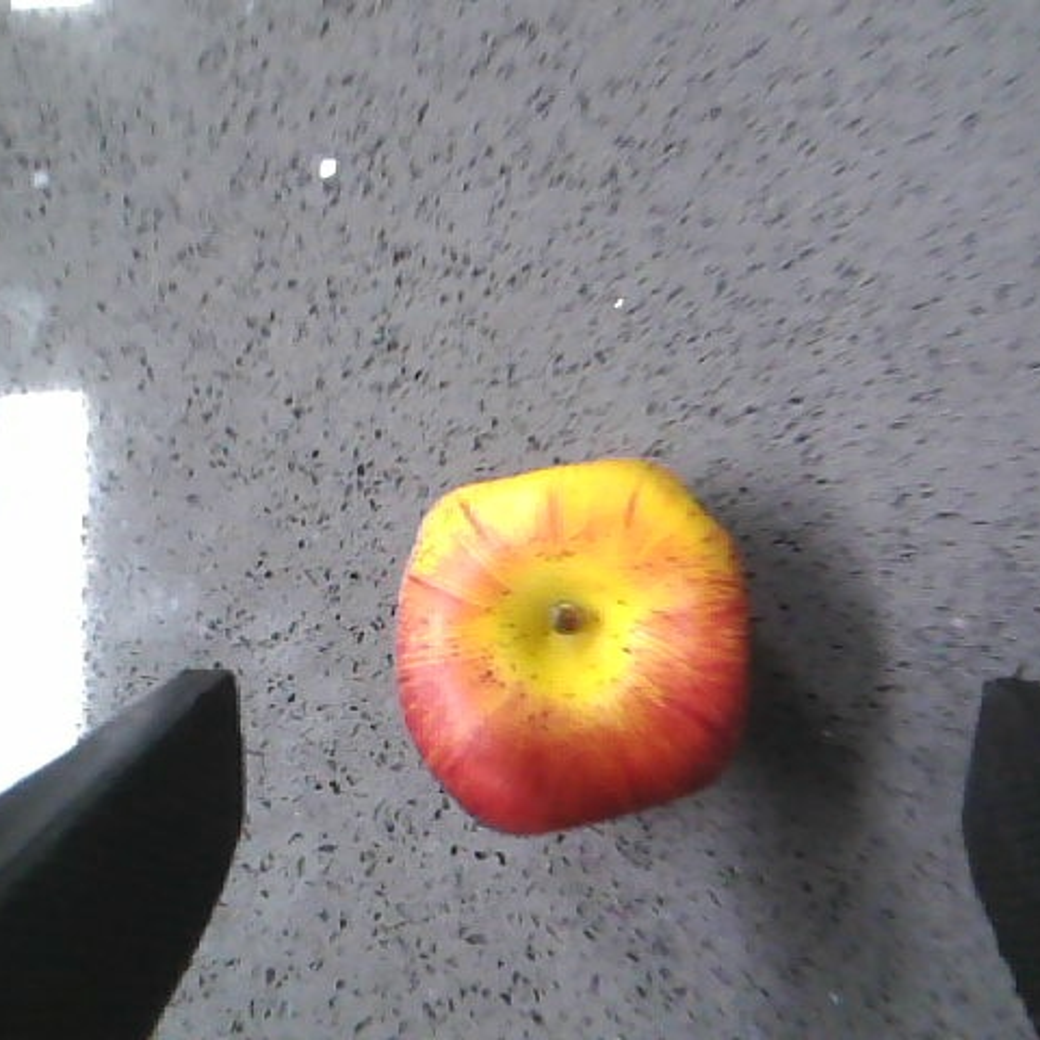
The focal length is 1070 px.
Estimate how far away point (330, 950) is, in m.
0.229
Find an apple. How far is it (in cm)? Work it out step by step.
Location: (570, 612)
Edges: (396, 681), (746, 608)
Span in pixels = √((746 - 396)² + (681 - 608)²) = 358 px
Real span ≈ 6.0 cm
Distance = focal length · real span / span in pixels = 1070 · 6.0 / 358 = 17.9 cm
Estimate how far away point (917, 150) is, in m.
0.266
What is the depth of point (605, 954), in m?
0.228
